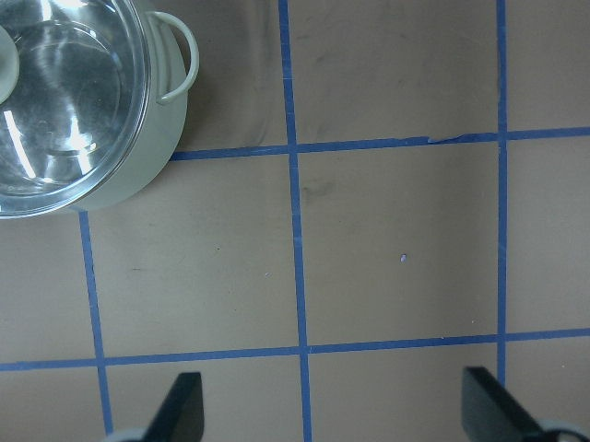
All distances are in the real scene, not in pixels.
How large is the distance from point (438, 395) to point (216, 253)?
32.0 centimetres

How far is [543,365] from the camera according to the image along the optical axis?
1.690 feet

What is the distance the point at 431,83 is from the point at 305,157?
6.36 inches

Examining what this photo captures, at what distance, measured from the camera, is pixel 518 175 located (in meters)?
0.484

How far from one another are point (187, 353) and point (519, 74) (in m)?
0.497

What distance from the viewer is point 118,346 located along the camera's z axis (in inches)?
20.00

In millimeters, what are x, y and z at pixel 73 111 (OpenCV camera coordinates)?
(-214, -100, 400)

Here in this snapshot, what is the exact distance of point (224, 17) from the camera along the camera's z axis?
45.9 cm

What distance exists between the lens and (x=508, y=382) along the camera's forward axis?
518 mm

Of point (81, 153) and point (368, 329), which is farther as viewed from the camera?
point (368, 329)

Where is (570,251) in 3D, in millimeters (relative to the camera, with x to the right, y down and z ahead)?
(315, 39, 497)

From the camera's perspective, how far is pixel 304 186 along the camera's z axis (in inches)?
19.06

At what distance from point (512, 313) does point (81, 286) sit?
1.670 ft

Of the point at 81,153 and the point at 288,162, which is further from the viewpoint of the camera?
the point at 288,162

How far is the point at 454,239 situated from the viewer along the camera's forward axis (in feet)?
1.620

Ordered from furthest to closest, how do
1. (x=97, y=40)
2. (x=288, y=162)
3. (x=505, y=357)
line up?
(x=505, y=357)
(x=288, y=162)
(x=97, y=40)

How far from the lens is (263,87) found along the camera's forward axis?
470mm

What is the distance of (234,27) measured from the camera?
46.1 cm

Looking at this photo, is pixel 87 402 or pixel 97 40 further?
pixel 87 402

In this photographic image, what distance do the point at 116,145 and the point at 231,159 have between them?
146 millimetres

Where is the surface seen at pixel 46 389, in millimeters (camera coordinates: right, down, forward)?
(-309, 208, 514)

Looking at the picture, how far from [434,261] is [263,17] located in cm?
33.5

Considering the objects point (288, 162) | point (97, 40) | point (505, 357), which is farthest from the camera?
point (505, 357)
